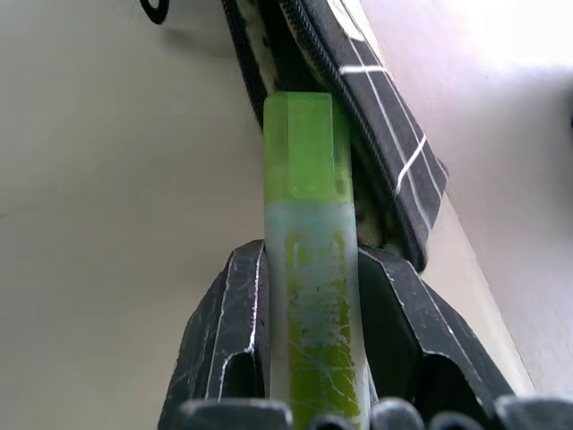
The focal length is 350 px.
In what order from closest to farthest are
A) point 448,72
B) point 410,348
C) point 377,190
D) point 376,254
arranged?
point 410,348, point 376,254, point 377,190, point 448,72

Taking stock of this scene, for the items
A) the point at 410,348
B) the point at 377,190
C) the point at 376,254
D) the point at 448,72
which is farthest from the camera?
the point at 448,72

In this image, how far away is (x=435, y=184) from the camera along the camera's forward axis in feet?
0.456

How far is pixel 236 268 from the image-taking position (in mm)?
79

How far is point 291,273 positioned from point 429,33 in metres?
0.256

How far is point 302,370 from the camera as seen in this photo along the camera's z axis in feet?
0.264

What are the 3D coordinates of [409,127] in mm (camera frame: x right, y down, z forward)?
(47, -32, 130)

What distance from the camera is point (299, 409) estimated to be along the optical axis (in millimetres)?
79

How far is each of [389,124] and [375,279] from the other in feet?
0.186

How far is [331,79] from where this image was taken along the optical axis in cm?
9.6

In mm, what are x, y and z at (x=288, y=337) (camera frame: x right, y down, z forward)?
(2, 28, 82)

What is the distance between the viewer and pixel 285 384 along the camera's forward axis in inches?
3.17

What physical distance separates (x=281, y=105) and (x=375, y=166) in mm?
32

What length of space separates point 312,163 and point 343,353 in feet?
0.153

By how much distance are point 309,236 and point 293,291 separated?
14 mm

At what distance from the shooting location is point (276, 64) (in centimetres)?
11.3

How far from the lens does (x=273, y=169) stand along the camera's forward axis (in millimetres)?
92

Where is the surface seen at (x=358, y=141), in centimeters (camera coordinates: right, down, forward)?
(2.2, -2.1, 9.9)

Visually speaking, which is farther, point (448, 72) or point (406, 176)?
point (448, 72)

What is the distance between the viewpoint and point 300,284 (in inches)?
3.29

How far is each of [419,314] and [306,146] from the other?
5.0 centimetres

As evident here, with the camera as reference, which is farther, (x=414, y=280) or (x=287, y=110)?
(x=287, y=110)
